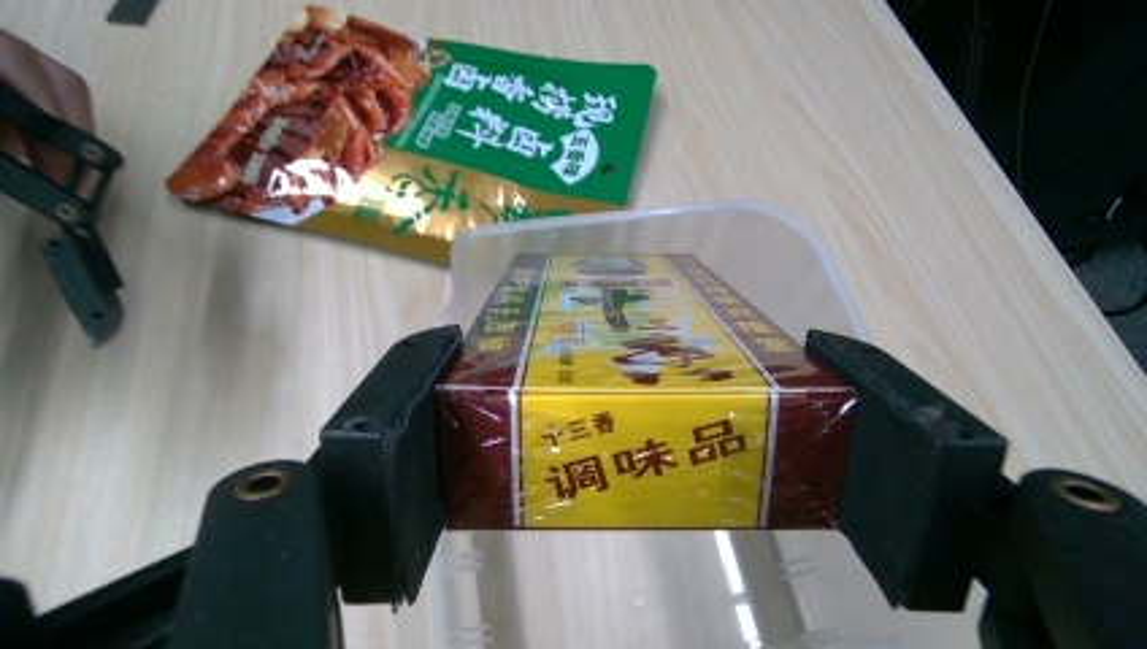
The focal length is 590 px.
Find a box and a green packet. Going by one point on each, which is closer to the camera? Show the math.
Box: pixel (642, 412), depth ≈ 7.9 cm
Green packet: pixel (396, 141), depth ≈ 31.5 cm
Compare the depths: 7.9 < 31.5
Closer: box
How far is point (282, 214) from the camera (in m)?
0.295
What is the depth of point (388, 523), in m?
0.068
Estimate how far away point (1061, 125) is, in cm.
108.0
